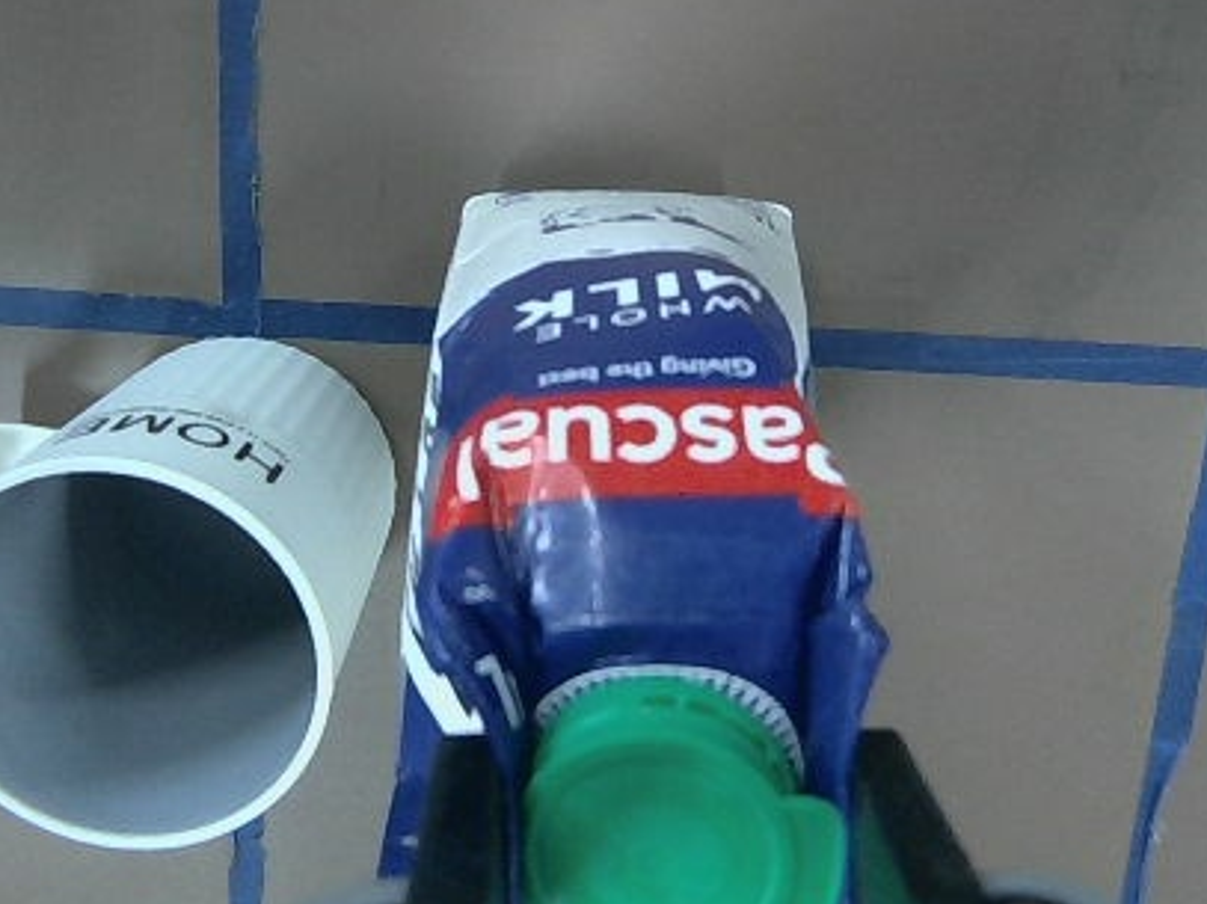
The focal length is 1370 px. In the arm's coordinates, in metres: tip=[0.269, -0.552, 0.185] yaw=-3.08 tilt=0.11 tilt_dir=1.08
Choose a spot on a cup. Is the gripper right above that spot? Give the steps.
Cup: at (123, 597)
Spot straight below the gripper: (670, 823)
Offset right in the picture: about -0.133 m
Offset up in the picture: about -0.042 m (as if seen from straight overhead; perspective puts the point's pixel above the landing spot)
Picture right, in the arm's axes = (cos(yaw), sin(yaw)) = (cos(-3.08), sin(-3.08)) = (-0.998, -0.062)
Picture up, in the arm's axes = (-sin(yaw), cos(yaw)) = (0.062, -0.998)
Move = offset right * picture right + offset up * picture up = -0.133 * (-0.998, -0.062) + (-0.042) * (0.062, -0.998) = (0.130, 0.050) m
Goal = tip + move = (0.269, -0.552) + (0.130, 0.050) = (0.399, -0.502) m
Distance to move = sqrt(0.130^2 + 0.050^2) = 0.139 m
Lined up (within 0.02 m)? 0.139 >= 0.02, so no
